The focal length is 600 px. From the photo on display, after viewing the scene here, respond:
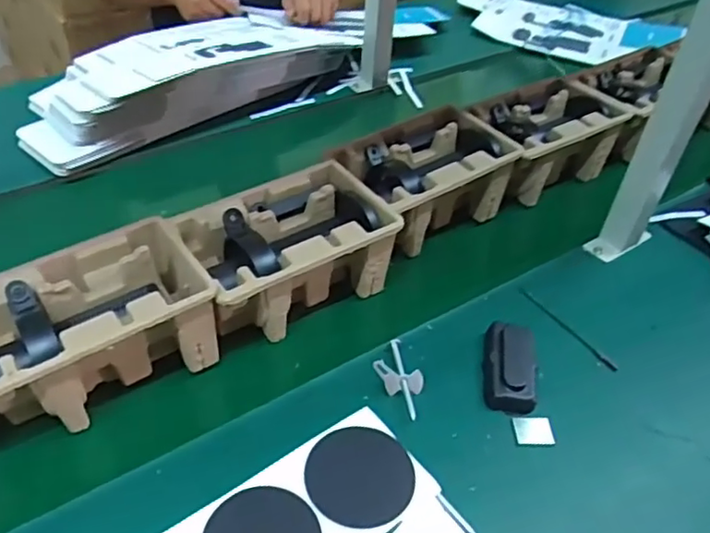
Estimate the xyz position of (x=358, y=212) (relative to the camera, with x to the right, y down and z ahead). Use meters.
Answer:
(0.004, -0.060, 0.693)

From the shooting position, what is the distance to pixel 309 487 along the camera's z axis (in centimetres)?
50.4

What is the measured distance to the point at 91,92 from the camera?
0.938 m

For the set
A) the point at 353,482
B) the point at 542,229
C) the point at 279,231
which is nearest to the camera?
the point at 353,482

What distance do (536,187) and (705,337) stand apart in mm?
293

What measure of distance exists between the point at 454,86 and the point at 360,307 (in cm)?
154.5

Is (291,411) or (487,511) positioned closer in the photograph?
(487,511)

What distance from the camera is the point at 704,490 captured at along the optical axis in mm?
556

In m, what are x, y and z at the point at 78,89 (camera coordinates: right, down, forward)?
(-0.436, -0.278, 0.962)

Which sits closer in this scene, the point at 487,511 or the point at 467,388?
the point at 487,511

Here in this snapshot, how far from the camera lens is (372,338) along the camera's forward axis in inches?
29.42

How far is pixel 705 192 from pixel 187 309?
79.8 centimetres

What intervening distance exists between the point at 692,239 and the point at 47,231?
93.3 centimetres

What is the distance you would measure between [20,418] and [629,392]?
62.1cm

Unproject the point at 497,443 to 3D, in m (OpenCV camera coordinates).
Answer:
(0.137, 0.172, 0.578)

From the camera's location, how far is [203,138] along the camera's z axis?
41.00 inches

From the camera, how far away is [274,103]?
1095 millimetres

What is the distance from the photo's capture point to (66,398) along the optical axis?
1.757ft

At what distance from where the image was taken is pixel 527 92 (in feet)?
3.128

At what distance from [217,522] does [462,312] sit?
0.361 meters

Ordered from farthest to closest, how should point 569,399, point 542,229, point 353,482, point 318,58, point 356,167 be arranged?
point 318,58 > point 542,229 > point 356,167 > point 569,399 > point 353,482

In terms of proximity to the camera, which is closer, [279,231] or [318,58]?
[279,231]

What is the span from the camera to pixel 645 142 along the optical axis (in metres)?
0.746
